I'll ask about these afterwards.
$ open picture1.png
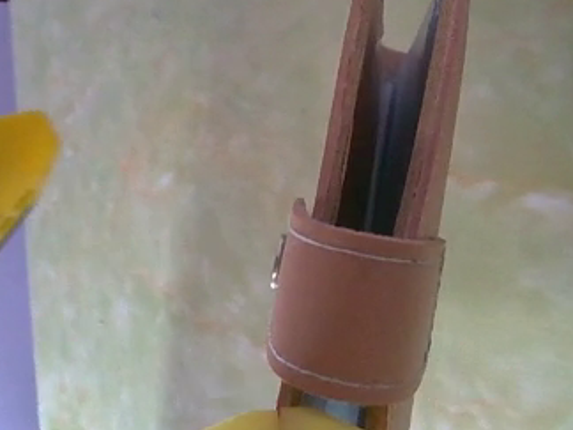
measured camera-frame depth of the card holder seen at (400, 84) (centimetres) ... 10.1
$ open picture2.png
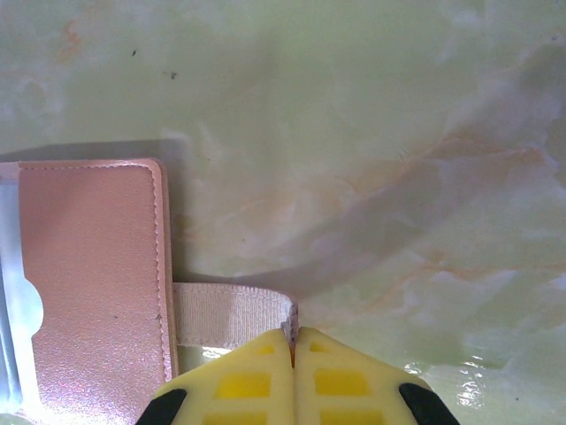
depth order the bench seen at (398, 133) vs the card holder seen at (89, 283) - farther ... card holder
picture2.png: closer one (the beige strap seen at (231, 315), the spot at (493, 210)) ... spot at (493, 210)
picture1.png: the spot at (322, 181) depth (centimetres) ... 9.4
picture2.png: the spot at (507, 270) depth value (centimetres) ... 9.5
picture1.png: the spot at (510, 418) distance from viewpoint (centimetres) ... 20.2
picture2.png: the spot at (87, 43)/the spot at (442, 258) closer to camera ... spot at (442, 258)
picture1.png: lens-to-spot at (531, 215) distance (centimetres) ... 19.0
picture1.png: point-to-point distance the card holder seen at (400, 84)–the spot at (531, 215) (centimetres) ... 10.4
